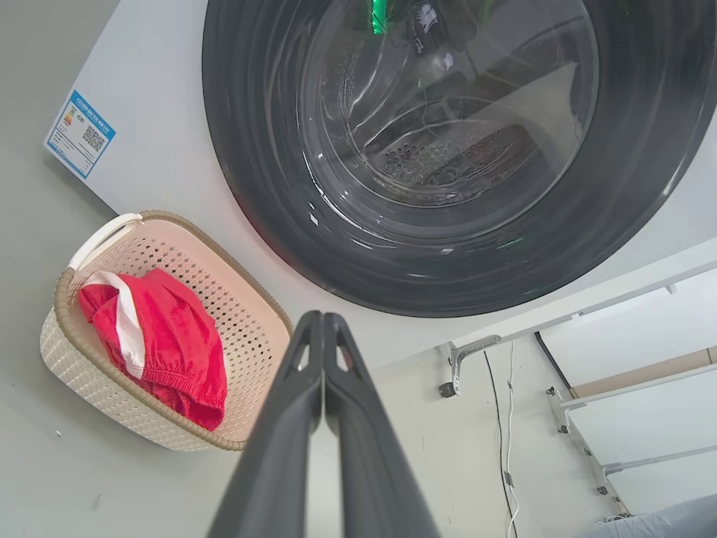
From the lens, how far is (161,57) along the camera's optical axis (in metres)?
0.39

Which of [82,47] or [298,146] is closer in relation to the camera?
[298,146]

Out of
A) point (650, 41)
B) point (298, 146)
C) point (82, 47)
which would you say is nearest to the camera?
point (650, 41)

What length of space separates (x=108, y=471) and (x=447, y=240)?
18.81 inches

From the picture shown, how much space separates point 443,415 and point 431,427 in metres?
0.12

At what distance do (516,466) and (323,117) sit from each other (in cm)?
167.6

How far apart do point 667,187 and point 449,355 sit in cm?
109.4

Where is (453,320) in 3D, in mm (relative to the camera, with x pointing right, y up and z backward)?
(138, -76, -533)

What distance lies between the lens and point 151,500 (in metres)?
0.40

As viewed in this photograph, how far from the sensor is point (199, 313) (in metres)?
0.48

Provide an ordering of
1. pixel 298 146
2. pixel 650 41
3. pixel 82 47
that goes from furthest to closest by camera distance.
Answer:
pixel 82 47, pixel 298 146, pixel 650 41

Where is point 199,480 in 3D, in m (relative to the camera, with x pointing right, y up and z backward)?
(-0.213, -0.285, -0.458)

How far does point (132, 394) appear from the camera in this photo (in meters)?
0.32

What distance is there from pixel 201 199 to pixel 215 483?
0.39 m

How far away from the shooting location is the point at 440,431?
1126mm

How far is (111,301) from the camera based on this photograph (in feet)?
1.23

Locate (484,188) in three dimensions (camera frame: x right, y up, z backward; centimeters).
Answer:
(14.9, 9.4, -44.8)

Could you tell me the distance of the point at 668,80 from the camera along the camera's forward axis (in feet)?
1.02

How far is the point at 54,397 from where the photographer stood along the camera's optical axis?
36.9 cm

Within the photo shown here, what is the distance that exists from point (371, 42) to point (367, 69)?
0.99 inches

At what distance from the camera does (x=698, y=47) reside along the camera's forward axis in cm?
28.7

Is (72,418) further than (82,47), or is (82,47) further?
(82,47)

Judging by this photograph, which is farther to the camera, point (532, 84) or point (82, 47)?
point (82, 47)
